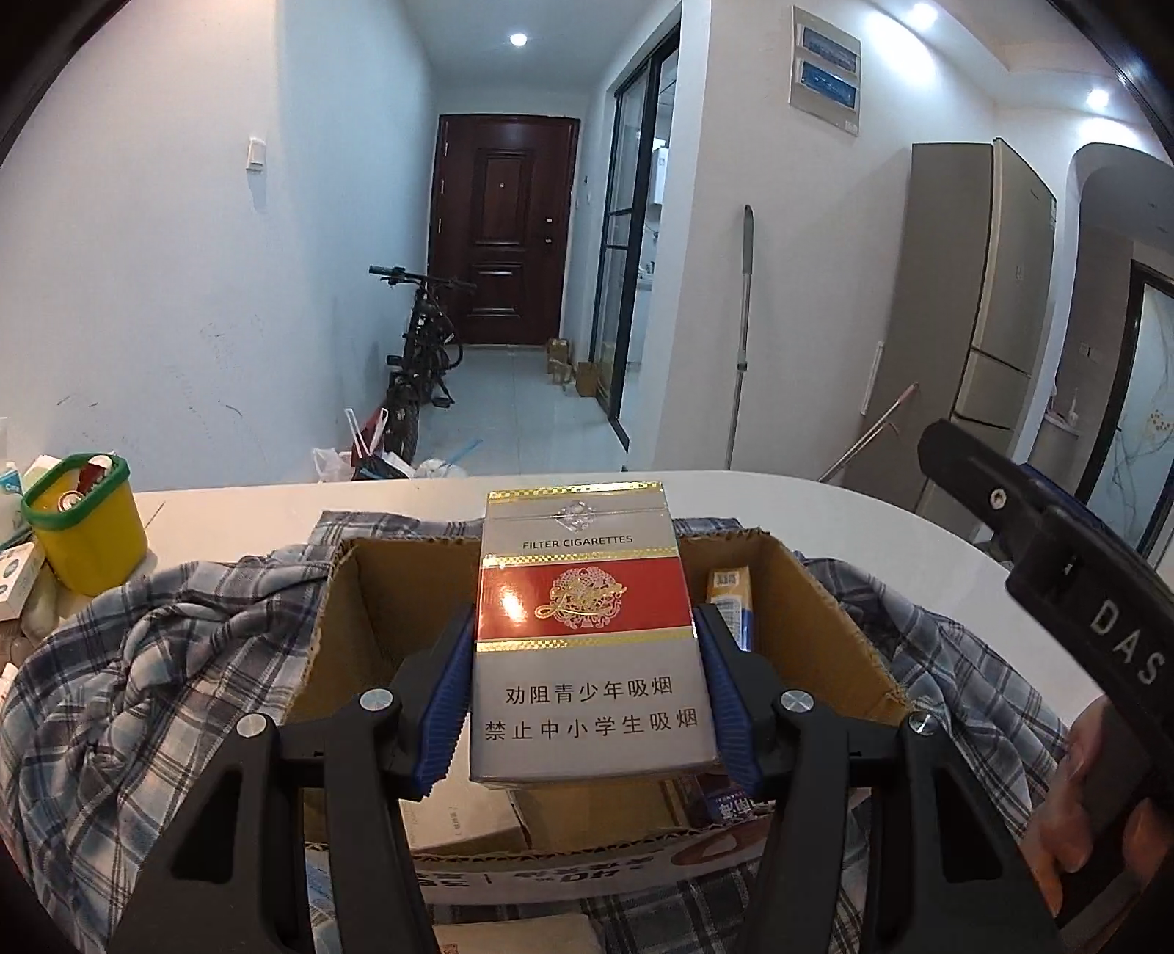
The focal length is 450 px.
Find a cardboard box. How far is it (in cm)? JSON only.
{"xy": [588, 680], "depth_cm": 9.6}
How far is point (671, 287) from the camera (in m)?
1.376
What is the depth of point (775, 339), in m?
1.426
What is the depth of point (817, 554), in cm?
37.5
